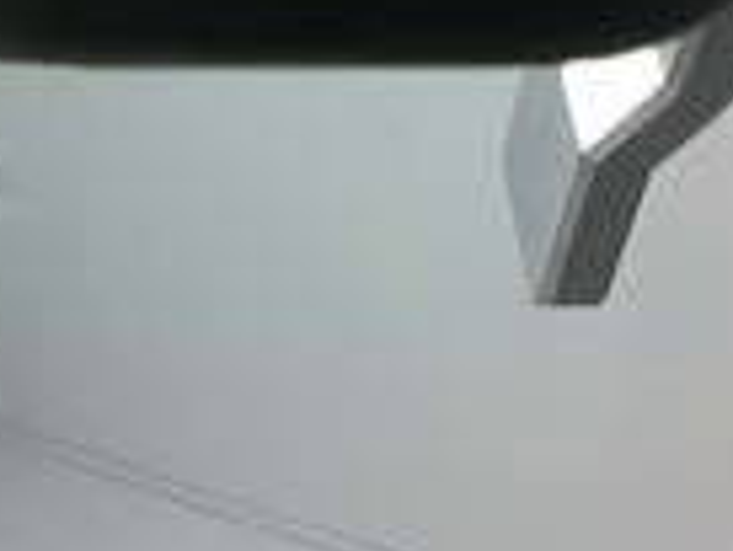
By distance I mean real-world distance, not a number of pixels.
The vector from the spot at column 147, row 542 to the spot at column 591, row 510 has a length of 0.46 m.
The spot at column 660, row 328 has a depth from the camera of 1.42 m.
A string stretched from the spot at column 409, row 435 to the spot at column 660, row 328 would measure 0.29 m.
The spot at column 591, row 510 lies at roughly 1.53 m from the camera.
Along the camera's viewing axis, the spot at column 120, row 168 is 1.61 m out.
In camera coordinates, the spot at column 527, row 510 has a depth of 1.56 m.
